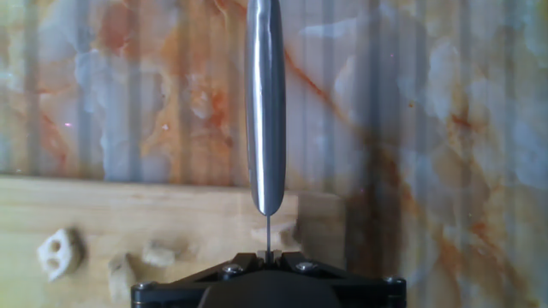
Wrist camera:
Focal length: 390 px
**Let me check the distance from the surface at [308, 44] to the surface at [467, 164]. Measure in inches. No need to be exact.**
~7 inches

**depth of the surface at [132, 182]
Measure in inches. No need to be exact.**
Its depth is about 12 inches.

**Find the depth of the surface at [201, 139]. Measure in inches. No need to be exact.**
About 13 inches.

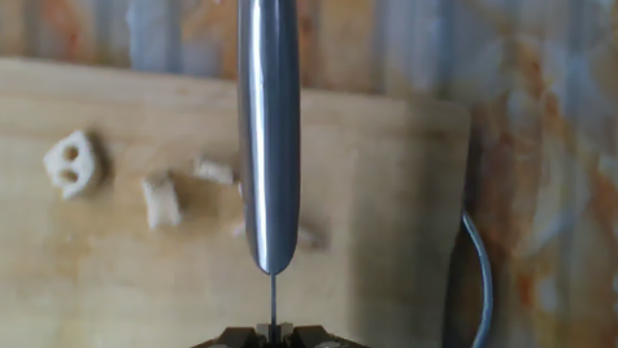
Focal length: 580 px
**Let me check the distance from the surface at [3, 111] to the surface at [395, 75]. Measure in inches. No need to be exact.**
~9 inches

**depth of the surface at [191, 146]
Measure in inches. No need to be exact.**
Its depth is about 13 inches.

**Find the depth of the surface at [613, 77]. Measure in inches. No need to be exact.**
About 15 inches.

